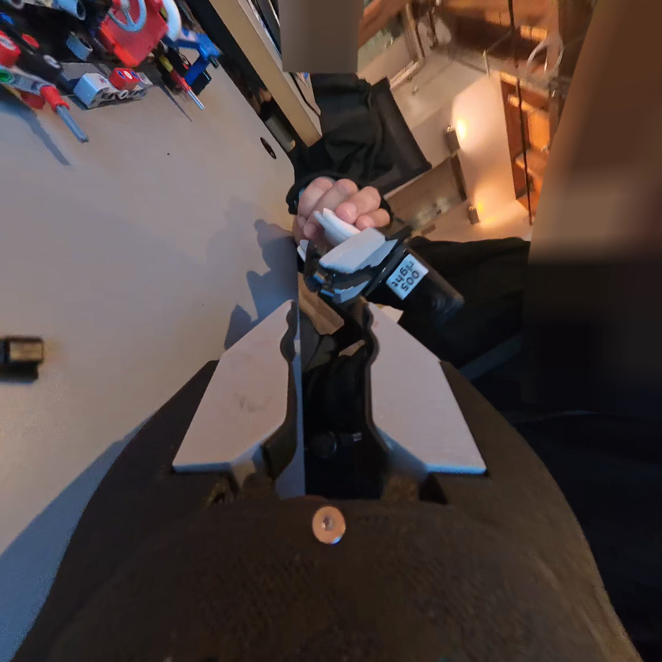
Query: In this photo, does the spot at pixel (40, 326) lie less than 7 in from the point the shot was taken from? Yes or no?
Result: yes
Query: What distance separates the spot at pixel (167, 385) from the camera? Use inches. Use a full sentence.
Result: The estimated depth of the spot at pixel (167, 385) from the camera is 5.3 in.
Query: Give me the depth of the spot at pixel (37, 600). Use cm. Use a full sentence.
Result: The spot at pixel (37, 600) lies at roughly 7.7 cm from the camera.
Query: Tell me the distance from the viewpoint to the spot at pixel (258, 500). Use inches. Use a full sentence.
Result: Relative to the camera, the spot at pixel (258, 500) sits at a depth of 2.2 in.
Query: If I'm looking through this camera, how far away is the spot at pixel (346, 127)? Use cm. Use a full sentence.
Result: From the lens, the spot at pixel (346, 127) is about 92.2 cm away.
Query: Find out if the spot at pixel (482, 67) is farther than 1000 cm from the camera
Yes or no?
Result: no
